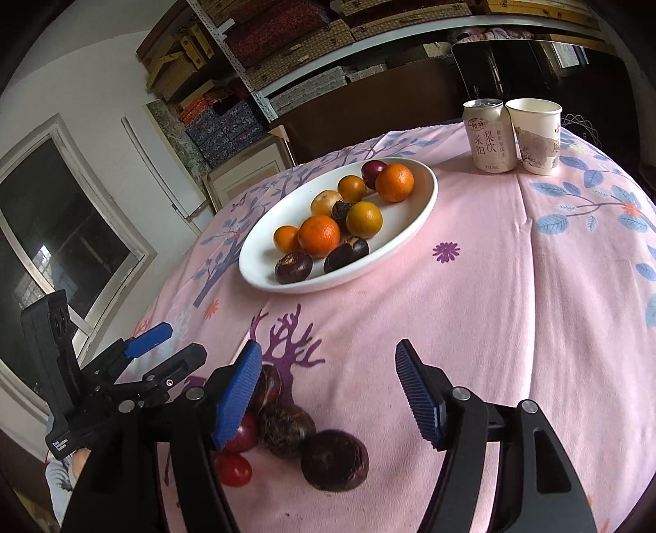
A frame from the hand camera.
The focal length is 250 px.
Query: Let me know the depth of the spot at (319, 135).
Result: roughly 1056 millimeters
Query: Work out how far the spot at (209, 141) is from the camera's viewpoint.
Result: roughly 1297 millimeters
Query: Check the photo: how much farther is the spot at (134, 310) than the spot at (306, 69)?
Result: roughly 152 millimeters
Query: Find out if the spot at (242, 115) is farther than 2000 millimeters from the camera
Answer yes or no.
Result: no
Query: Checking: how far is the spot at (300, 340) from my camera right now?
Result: roughly 219 millimeters
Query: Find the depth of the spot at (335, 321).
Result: roughly 215 millimeters
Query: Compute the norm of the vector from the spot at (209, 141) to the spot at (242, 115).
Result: roughly 318 millimeters
